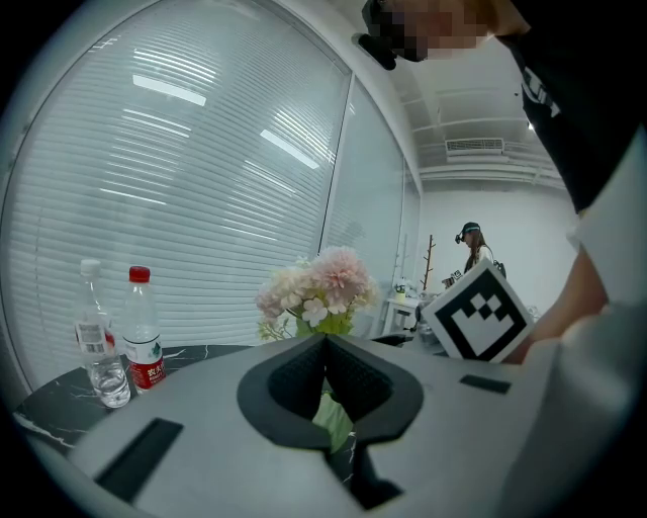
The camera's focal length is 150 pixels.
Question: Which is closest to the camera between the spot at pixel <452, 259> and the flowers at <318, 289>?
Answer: the flowers at <318, 289>

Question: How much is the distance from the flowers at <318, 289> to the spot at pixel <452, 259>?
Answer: 281.3 cm

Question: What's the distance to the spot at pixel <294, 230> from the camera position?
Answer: 57.2 cm

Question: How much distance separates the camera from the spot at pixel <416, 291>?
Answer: 171.4 cm

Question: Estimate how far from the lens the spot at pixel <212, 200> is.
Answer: 35.4 cm

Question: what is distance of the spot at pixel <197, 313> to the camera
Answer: 35.0 cm

